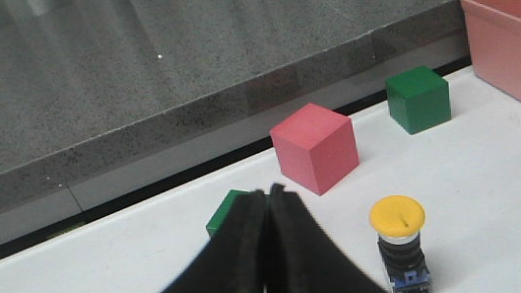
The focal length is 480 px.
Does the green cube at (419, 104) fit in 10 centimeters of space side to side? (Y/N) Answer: Y
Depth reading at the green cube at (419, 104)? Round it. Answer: It's 50 centimeters away.
